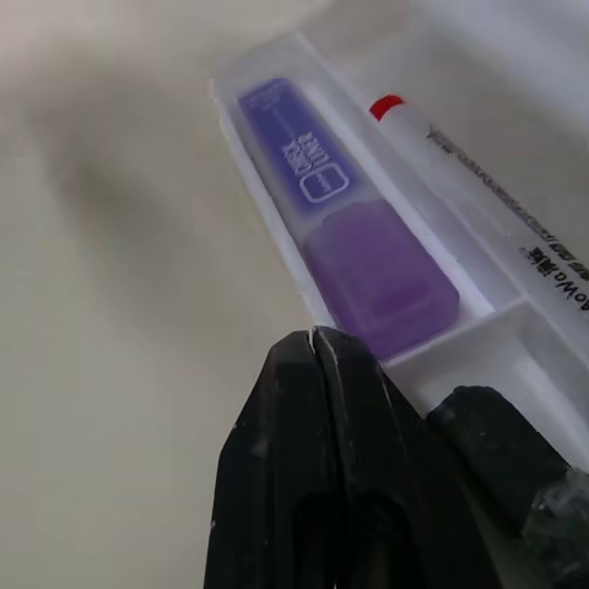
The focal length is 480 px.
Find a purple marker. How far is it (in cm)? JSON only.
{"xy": [388, 295], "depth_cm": 10.7}
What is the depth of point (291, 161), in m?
0.137
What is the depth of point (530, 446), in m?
0.080
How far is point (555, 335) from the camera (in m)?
0.095
